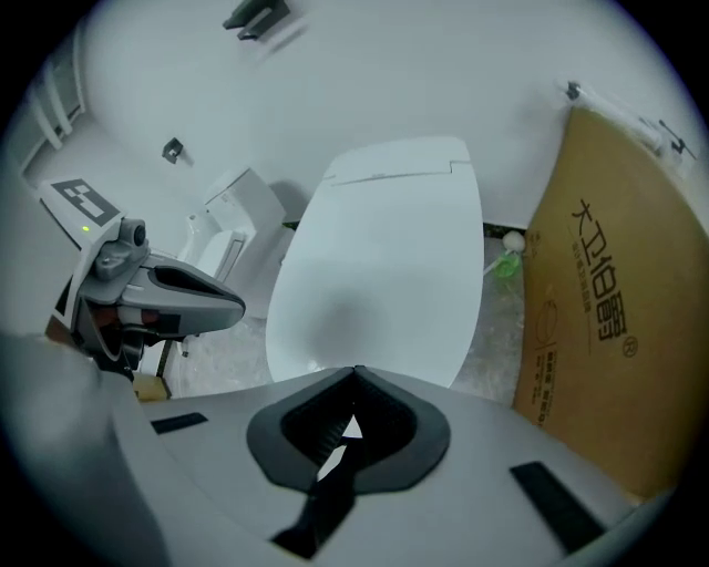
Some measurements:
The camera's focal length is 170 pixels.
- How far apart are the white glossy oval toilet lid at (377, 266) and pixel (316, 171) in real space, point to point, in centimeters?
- 72.0 cm
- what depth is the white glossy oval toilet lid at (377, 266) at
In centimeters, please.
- 26.3 cm
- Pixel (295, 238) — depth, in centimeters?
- 37.1 cm
